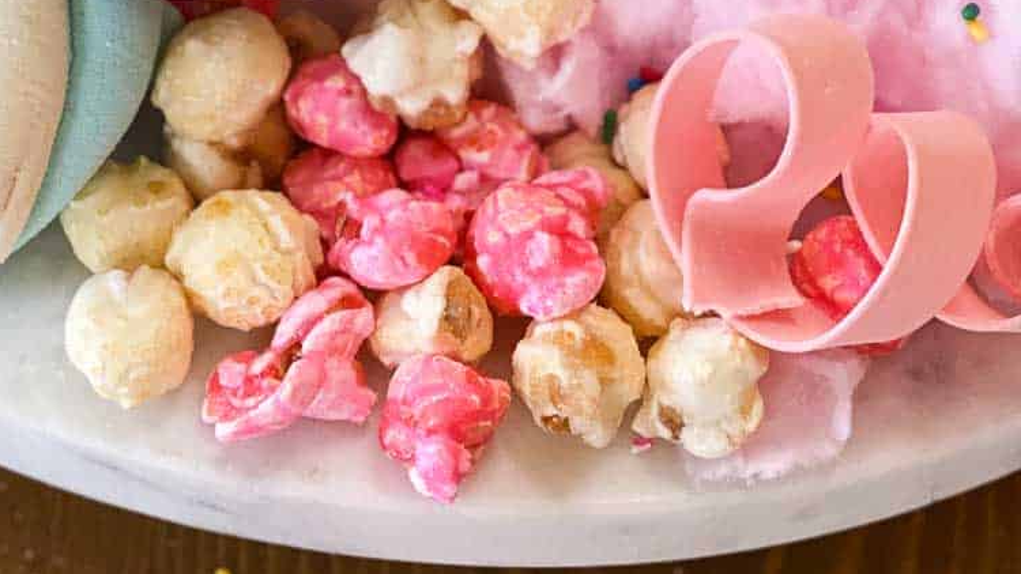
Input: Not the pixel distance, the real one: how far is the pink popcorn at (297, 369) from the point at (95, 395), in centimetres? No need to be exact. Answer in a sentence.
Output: The distance separating the pink popcorn at (297, 369) and the point at (95, 395) is roughly 3 centimetres.
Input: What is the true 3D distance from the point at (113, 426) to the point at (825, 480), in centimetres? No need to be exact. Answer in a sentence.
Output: distance from the point at (113, 426) to the point at (825, 480) is roughly 11 centimetres
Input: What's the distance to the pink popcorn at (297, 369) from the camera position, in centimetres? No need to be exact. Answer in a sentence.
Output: Relative to the camera, the pink popcorn at (297, 369) sits at a depth of 51 centimetres.
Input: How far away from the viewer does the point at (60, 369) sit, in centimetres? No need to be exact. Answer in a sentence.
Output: The camera's distance to the point at (60, 369) comes out to 53 centimetres.
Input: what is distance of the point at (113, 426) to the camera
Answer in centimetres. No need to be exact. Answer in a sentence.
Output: The depth of the point at (113, 426) is 52 centimetres.
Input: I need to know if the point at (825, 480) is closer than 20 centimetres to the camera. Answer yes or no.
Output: No
